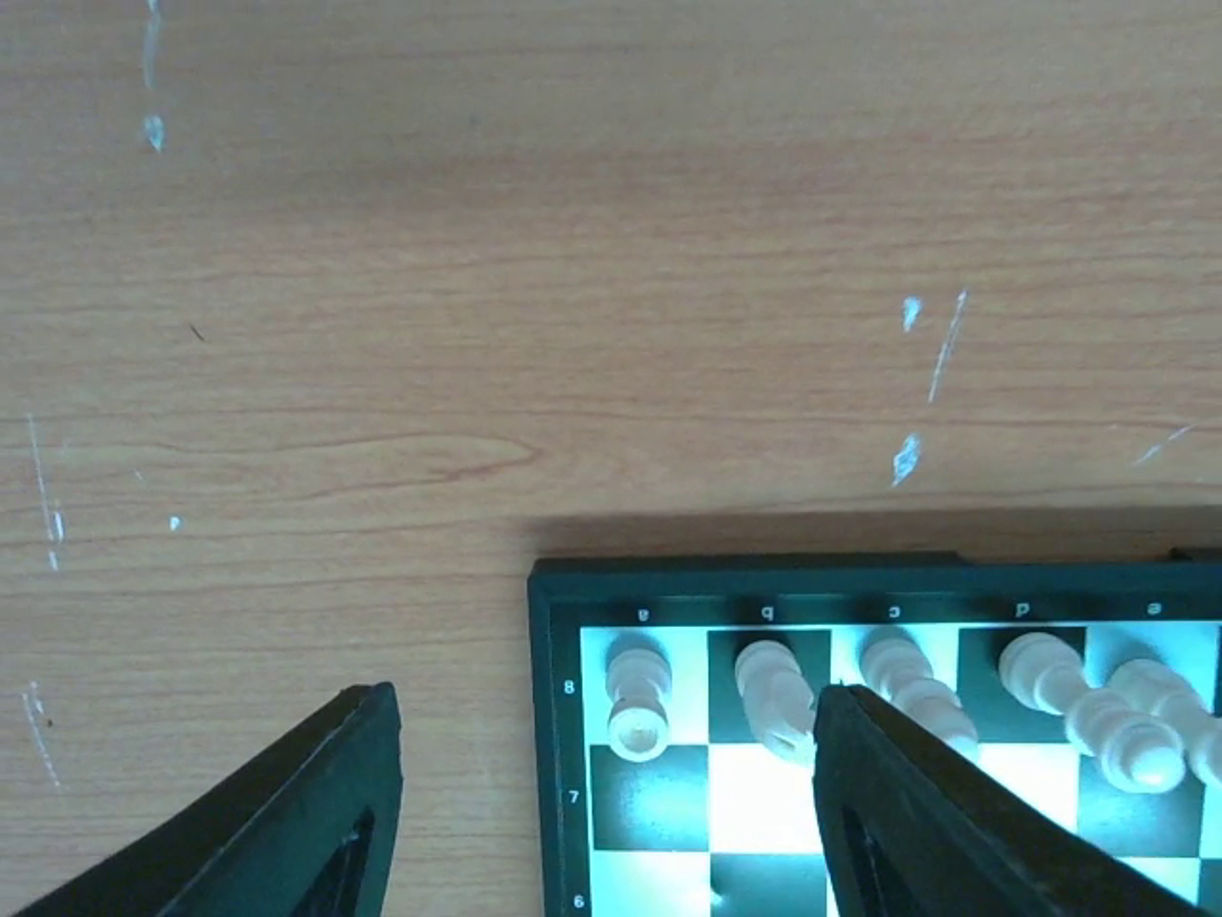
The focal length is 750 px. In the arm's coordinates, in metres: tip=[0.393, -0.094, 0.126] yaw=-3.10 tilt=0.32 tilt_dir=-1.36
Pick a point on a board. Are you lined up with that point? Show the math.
Board: pixel (701, 830)
Going straight down, the gripper lands at: (631, 537)
Error right in the picture ≈ 0.020 m
Error up in the picture ≈ -0.077 m
Picture right, in the arm's axes = (cos(yaw), sin(yaw)) = (cos(-3.10), sin(-3.10)) = (-0.999, -0.042)
Picture up, in the arm's axes = (-sin(yaw), cos(yaw)) = (0.042, -0.999)
Move = error right × picture right + error up × picture up = 0.020 × (-0.999, -0.042) + (-0.077) × (0.042, -0.999) = (-0.023, 0.076) m
Target = tip + move = (0.393, -0.094) + (-0.023, 0.076) = (0.370, -0.018) m
Length of the move = √((-0.023)² + 0.076²) = 0.079 m
Lined up (within 0.02 m)? 0.079 ≥ 0.02, so no
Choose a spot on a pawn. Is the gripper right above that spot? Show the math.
Pawn: pixel (1138, 749)
Going straight down, the gripper lands at: (631, 537)
Error right in the picture ≈ 0.098 m
Error up in the picture ≈ -0.026 m
Picture right, in the arm's axes = (cos(yaw), sin(yaw)) = (cos(-3.10), sin(-3.10)) = (-0.999, -0.042)
Picture up, in the arm's axes = (-sin(yaw), cos(yaw)) = (0.042, -0.999)
Move = error right × picture right + error up × picture up = 0.098 × (-0.999, -0.042) + (-0.026) × (0.042, -0.999) = (-0.099, 0.022) m
Target = tip + move = (0.393, -0.094) + (-0.099, 0.022) = (0.294, -0.072) m
Length of the move = √((-0.099)² + 0.022²) = 0.101 m
Lined up (within 0.02 m)? 0.101 ≥ 0.02, so no
